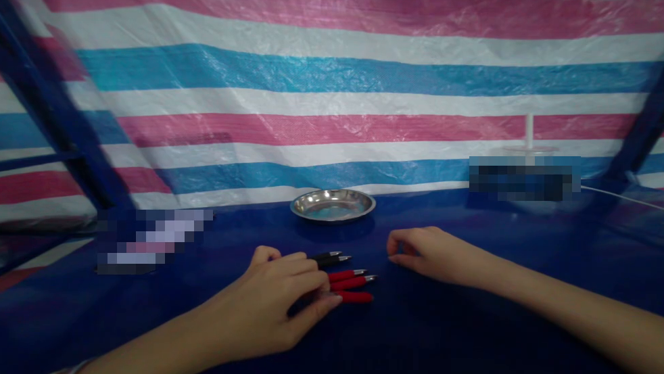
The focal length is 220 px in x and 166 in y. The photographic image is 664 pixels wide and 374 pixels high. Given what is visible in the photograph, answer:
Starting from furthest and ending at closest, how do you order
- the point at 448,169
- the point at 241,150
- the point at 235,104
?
1. the point at 448,169
2. the point at 241,150
3. the point at 235,104

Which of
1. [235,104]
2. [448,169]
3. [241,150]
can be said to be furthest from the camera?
[448,169]

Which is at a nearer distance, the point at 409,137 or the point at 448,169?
the point at 409,137

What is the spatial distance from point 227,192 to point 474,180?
0.562 metres

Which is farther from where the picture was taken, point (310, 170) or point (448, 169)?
point (448, 169)

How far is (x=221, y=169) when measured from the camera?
18.75 inches

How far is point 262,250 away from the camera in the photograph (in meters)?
0.214

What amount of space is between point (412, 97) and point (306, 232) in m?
0.410

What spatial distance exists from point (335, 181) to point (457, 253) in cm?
32.1

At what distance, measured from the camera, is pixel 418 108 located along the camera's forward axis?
451mm

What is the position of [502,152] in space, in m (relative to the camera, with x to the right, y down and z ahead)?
(0.394, -0.106, 0.494)

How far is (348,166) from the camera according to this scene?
18.94 inches

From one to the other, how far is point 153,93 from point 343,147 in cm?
36.2

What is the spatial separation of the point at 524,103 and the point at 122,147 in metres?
0.832

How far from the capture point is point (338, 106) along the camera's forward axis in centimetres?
42.5

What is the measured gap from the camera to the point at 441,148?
501mm

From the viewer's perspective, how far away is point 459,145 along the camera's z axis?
500 mm

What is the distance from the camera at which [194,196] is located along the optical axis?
19.01 inches

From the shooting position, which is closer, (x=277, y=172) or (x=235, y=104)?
(x=235, y=104)

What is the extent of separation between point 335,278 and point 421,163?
390 millimetres

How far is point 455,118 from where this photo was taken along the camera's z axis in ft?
1.522

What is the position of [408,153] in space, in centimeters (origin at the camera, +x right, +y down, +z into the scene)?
(17.2, -10.1, 48.8)

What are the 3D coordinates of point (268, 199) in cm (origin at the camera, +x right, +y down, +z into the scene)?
(-14.4, 3.6, 50.5)
